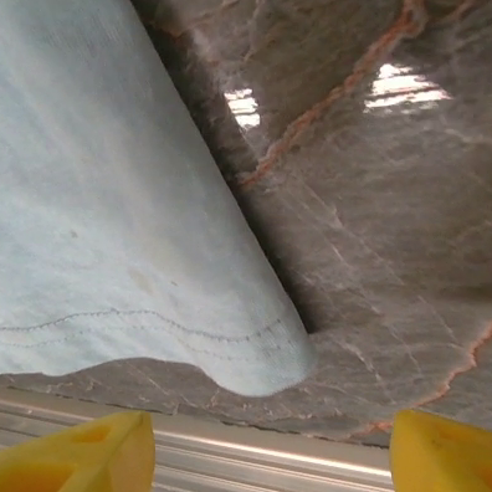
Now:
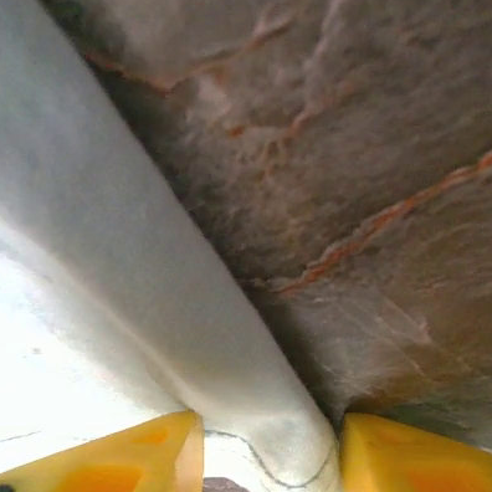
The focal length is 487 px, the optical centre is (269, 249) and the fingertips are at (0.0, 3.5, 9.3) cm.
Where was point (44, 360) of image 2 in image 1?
[79, 244]
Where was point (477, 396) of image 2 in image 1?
[380, 279]
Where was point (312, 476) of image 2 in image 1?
[261, 328]
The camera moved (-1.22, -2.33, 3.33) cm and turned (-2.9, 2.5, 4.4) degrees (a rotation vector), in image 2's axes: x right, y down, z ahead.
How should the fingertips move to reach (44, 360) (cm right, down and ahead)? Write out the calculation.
Match in image 1: (79, 244)
Lens distortion: small
With the camera's turn undone = (79, 244) rotated by (2.9, -2.5, -4.4) degrees = (53, 235)
Disparity in y = 235 - 360 = -125 px
Pixels from centre = 235 - 249 = -14 px
Depth = (focal length · move down - pixels from centre · move ahead) / disparity = (487 · (-2.33) - (-14) · 3.33) / (-125) = (-1134.71 - (-46.62)) / (-125) = -1088.09 / (-125) = 8.7 cm
Right of the camera = (x - centre x) · depth / focal length = (44 - 269) · 8.7 / 487 = -4.0 cm
Down from the camera = (y - centre y) · depth / focal length = (360 - 249) · 8.7 / 487 = 2.0 cm
Offset = (right, down, depth) - fingertips = (-4.0, 2.0, 8.7) - (0.0, 3.5, 9.3) = (-4.0, -1.5, -0.6) cm
Would the fingertips close on that exact spot? maybe
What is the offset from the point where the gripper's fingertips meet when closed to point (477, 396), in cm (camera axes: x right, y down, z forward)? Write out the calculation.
Match in image 1: (380, 279)
Lens distortion: small
With the camera's turn undone = (380, 279) rotated by (2.9, -2.5, -4.4) degrees = (359, 246)
Disparity in y = 246 - 396 = -150 px
Pixels from centre = 246 - 249 = -3 px
Depth = (focal length · move down - pixels from centre · move ahead) / disparity = (487 · (-2.33) - (-3) · 3.33) / (-150) = (-1134.71 - (-9.99)) / (-150) = -1124.72 / (-150) = 7.5 cm
Right of the camera = (x - centre x) · depth / focal length = (477 - 269) · 7.5 / 487 = 3.2 cm
Down from the camera = (y - centre y) · depth / focal length = (396 - 249) · 7.5 / 487 = 2.3 cm
Offset = (right, down, depth) - fingertips = (3.2, 2.3, 7.5) - (0.0, 3.5, 9.3) = (3.2, -1.2, -1.8) cm
Would the fingertips close on that exact spot? no
